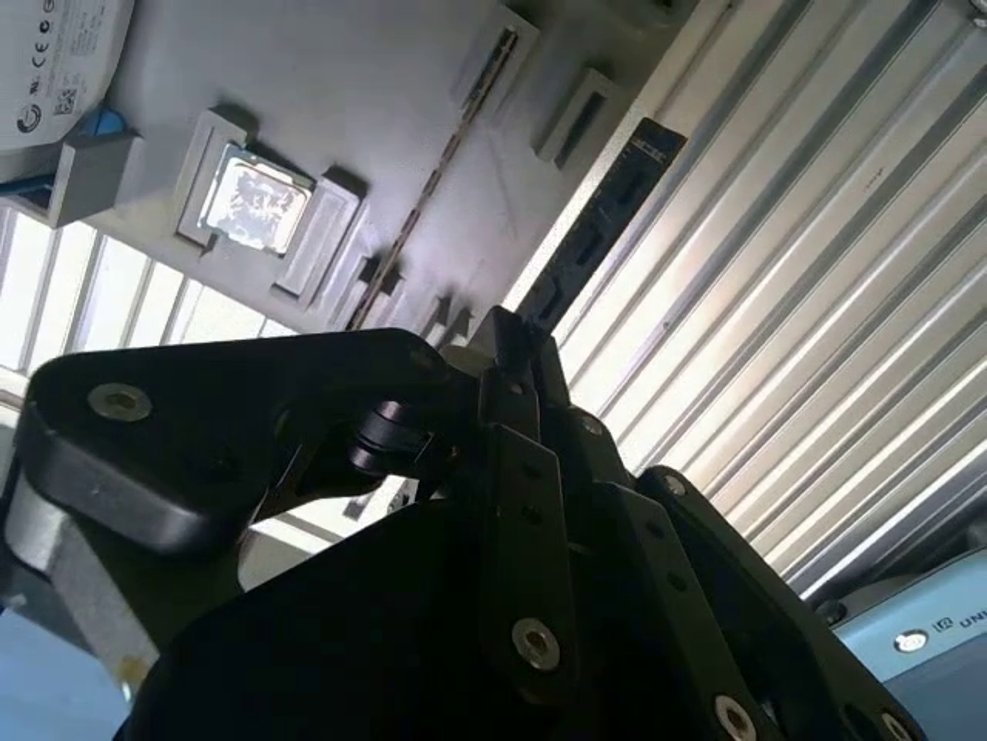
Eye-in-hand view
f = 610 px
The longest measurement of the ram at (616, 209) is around 5.5 centimetres.
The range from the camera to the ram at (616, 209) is 13.7 centimetres.
